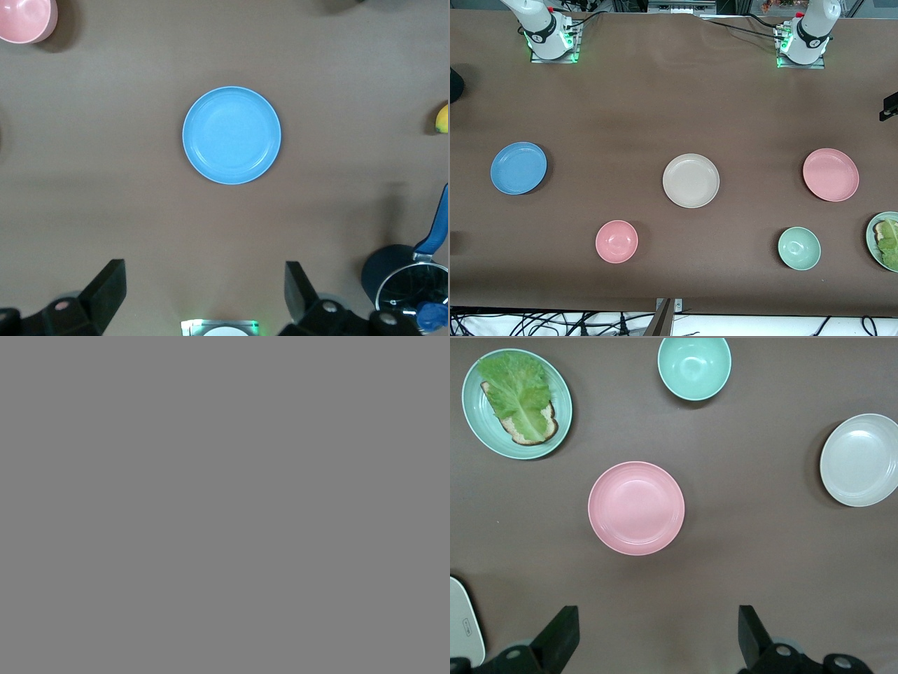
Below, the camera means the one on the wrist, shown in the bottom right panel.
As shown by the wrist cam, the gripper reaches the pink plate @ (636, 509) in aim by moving up.
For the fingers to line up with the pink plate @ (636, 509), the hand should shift 0.075 m to the left.
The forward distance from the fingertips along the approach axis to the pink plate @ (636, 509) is 0.421 m.
